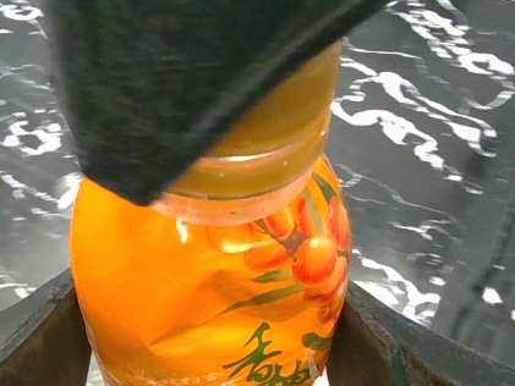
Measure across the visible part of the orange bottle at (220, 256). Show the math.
Actual span ≈ 5.7 cm
Edge pixels: (73, 266), (350, 249)
Span in the image = sqrt((350 - 73)^2 + (266 - 249)^2) = 278 px
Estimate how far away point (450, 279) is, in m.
0.40
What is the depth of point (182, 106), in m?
0.06
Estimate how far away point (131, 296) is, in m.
0.10
